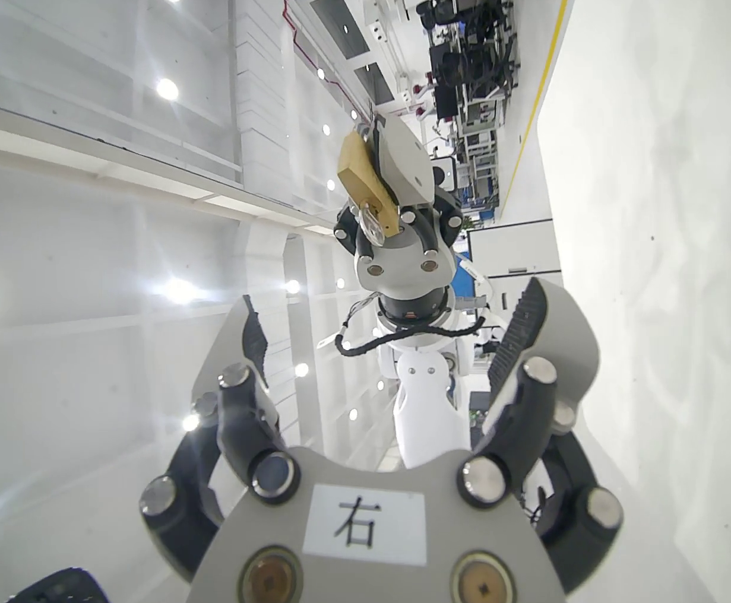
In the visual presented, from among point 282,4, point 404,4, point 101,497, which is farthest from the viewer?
point 282,4

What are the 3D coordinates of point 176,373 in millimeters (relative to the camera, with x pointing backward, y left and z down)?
(-3319, 2205, 839)

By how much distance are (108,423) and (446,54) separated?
617.0 cm

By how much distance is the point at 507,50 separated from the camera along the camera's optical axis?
3.16 m

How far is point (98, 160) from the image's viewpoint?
2.24 m

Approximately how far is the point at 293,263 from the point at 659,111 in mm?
4939

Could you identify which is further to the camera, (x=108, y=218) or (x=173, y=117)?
(x=173, y=117)

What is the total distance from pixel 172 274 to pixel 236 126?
98.25 inches

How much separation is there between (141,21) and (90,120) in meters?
1.58

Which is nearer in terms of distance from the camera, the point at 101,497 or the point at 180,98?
the point at 101,497

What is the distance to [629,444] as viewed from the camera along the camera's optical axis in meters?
0.35

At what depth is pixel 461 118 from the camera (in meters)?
4.66

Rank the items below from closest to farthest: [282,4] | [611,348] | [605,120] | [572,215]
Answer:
[605,120] < [611,348] < [572,215] < [282,4]

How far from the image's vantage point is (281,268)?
441.8 centimetres

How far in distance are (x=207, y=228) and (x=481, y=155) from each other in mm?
5311

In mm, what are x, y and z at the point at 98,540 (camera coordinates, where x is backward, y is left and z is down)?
(-2598, 2645, 2389)

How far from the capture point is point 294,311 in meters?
4.89

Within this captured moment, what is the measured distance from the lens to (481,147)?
5.45m

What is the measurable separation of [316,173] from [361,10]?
3386 millimetres

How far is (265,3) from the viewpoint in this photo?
4.08m

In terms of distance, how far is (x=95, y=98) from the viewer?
262.7 cm

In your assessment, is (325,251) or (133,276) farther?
(325,251)

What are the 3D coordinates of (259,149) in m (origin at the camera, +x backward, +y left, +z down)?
(-4.028, 1.567, -2.285)
